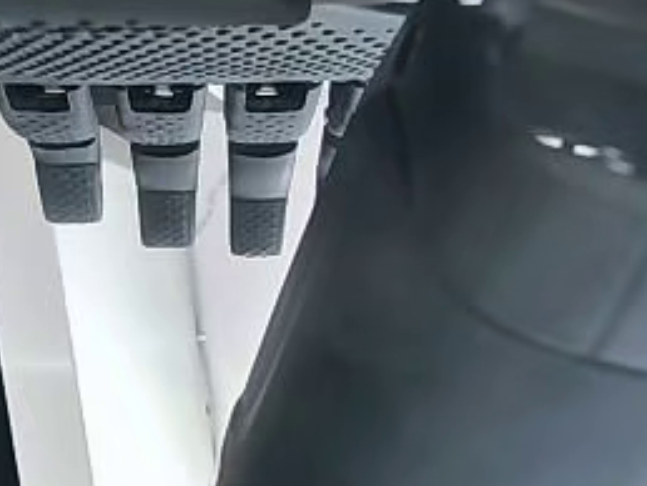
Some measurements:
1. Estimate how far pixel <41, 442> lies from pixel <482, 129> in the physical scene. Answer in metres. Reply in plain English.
About 0.351 meters, straight-line.
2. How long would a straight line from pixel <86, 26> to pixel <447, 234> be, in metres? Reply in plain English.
My estimate is 0.042 meters.
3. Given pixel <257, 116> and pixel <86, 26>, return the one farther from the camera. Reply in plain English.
I'd go with pixel <257, 116>.
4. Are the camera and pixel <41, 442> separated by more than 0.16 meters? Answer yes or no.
Yes.
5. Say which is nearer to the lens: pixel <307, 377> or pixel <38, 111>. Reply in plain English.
Closer: pixel <307, 377>
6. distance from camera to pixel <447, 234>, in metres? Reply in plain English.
Maybe 0.057 meters.
